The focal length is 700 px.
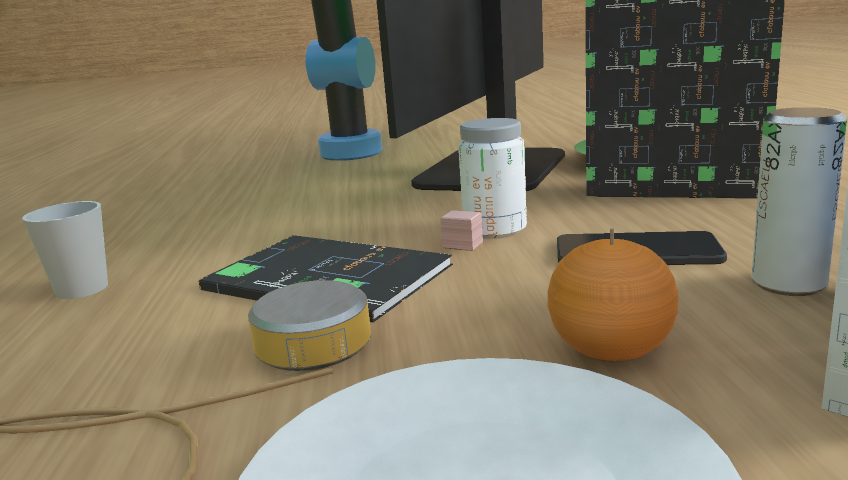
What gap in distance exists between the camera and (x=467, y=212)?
687 millimetres

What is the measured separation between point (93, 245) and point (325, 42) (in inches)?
22.49

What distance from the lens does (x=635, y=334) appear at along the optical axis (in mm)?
419

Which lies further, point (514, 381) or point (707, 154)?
point (707, 154)

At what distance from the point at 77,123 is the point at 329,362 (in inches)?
66.53

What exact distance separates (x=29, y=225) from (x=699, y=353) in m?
0.56

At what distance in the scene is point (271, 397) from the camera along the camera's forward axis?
446 millimetres

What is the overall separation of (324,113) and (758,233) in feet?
4.20

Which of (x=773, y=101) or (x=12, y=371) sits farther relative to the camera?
(x=773, y=101)

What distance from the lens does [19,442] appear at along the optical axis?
420mm

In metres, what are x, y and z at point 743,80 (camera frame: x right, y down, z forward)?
(0.333, -0.166, 0.729)

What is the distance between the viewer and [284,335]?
46.5 centimetres

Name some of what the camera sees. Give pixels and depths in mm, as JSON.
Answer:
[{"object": "can", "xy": [309, 325], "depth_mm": 465}, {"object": "cup", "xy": [70, 247], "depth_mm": 621}]

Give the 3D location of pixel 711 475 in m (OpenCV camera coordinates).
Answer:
(0.132, 0.108, 0.320)

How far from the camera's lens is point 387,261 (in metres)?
0.64

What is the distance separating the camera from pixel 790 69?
69.24 inches

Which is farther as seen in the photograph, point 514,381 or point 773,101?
point 773,101

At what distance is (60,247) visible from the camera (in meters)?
0.62
